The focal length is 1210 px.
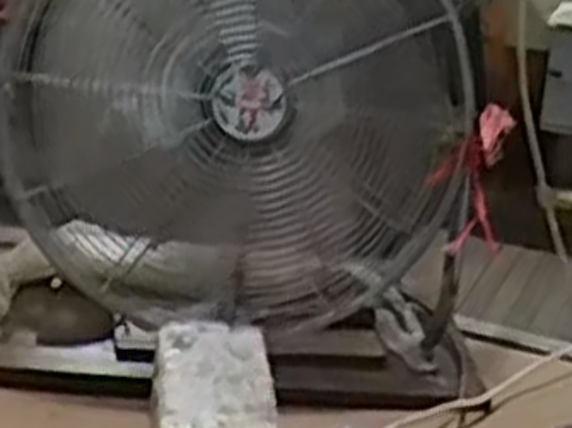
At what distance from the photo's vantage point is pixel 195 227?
1.330 m

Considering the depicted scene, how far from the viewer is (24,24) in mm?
1242

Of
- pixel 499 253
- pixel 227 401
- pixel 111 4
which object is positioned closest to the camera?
pixel 227 401

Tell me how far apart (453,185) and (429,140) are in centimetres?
7.2

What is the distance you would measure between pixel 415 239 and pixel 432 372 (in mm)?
152

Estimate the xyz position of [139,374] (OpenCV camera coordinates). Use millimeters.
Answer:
(-146, 160, 1214)

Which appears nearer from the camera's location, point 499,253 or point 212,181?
point 212,181

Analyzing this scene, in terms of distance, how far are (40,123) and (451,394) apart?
0.526 meters

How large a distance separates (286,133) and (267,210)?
0.086 metres

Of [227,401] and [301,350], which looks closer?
[227,401]

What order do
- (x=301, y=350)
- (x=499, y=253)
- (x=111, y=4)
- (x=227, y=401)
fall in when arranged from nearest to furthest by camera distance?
1. (x=227, y=401)
2. (x=111, y=4)
3. (x=301, y=350)
4. (x=499, y=253)

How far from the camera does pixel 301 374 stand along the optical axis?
1302 millimetres

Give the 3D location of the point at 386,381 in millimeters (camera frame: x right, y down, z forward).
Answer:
(108, 180, 1293)

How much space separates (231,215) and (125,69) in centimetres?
19.2

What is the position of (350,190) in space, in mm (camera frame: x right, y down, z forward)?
(73, -27, 1352)

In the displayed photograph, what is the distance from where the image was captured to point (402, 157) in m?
1.293

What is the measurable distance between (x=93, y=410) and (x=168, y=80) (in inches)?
13.18

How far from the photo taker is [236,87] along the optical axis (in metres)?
1.213

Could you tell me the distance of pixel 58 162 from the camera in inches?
53.32

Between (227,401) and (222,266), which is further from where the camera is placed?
(222,266)

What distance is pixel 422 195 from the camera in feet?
4.341

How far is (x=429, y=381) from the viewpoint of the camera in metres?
1.300

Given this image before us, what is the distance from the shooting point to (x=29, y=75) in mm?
1242
